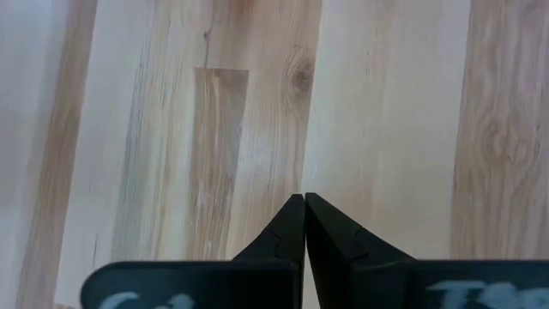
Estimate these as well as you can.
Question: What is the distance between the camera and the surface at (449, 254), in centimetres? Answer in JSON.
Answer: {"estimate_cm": 15.6}

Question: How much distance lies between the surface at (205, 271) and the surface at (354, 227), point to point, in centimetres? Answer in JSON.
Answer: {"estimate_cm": 5.0}

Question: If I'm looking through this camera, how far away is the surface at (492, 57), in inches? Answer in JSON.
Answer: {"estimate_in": 6.2}

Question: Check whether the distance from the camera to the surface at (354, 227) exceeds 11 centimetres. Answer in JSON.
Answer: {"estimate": false}

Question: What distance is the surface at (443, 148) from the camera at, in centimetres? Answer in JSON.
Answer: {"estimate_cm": 16.0}

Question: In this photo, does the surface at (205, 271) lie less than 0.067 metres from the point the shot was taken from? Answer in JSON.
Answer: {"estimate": true}

